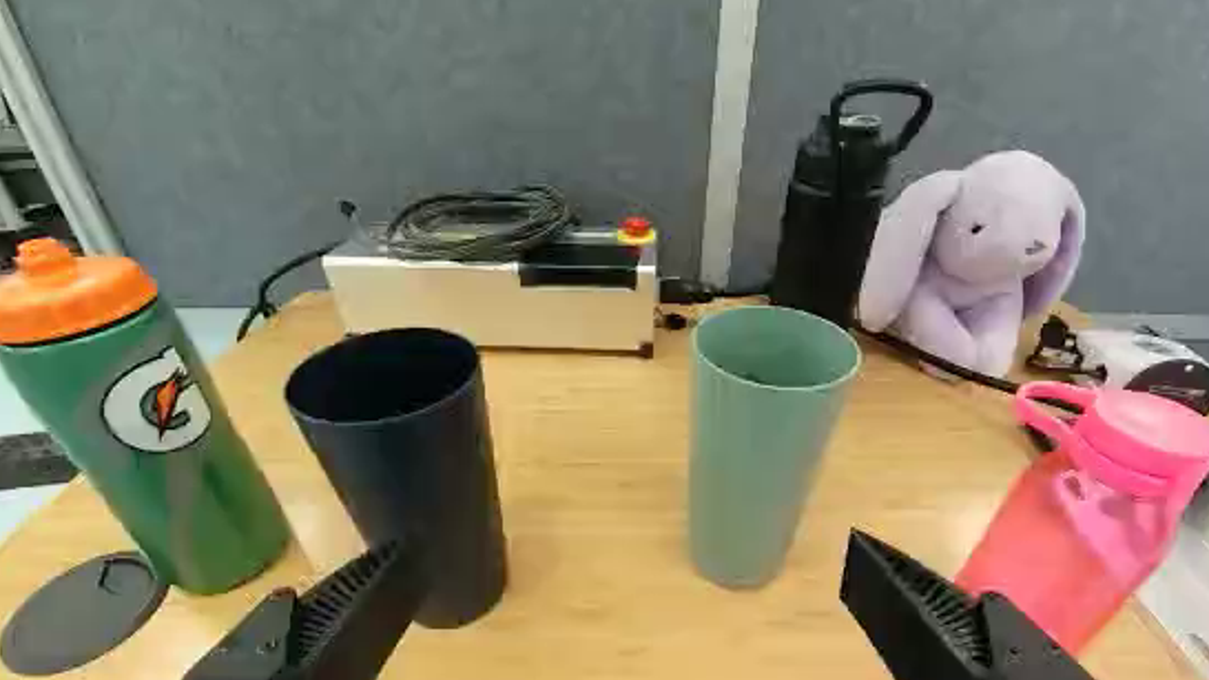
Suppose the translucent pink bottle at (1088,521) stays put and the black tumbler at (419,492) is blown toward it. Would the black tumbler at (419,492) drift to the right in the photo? Yes.
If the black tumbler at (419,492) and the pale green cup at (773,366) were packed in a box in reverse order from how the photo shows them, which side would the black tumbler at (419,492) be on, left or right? Right.
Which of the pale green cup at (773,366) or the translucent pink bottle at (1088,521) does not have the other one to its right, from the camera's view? The translucent pink bottle.
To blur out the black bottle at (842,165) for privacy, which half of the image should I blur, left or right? Right.
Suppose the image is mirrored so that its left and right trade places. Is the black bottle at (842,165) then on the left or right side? Left.
